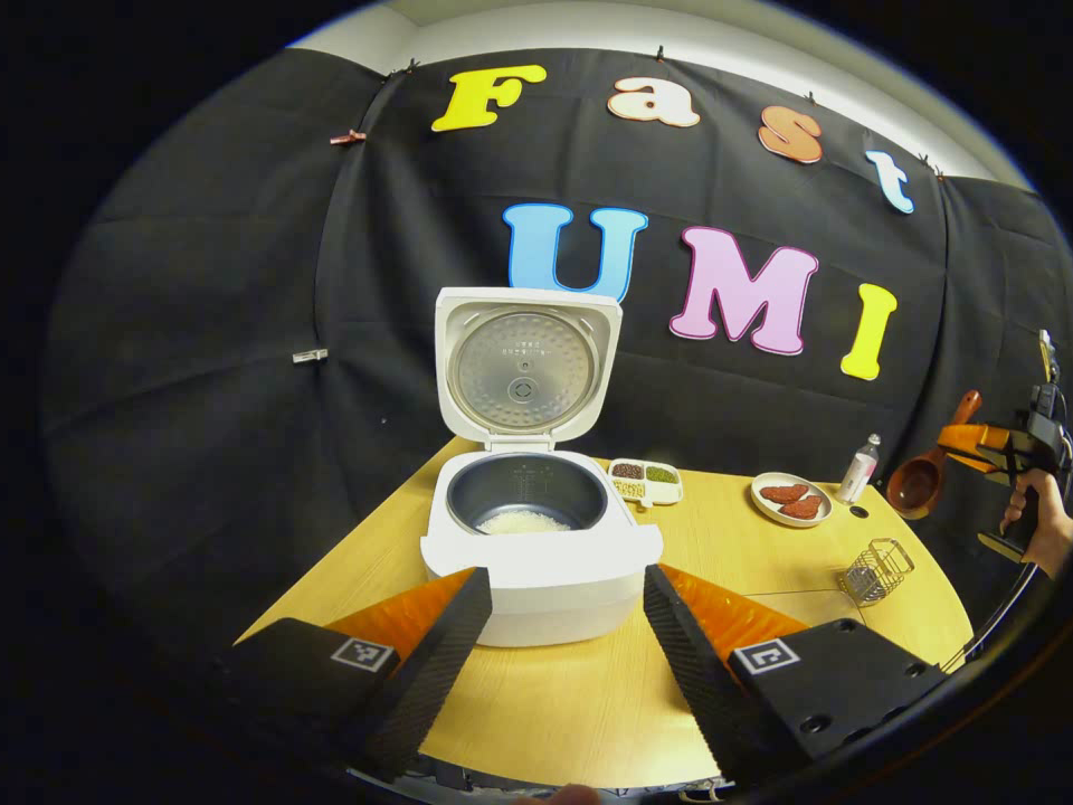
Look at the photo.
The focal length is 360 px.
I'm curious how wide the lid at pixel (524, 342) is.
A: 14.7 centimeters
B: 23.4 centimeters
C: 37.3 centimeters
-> B
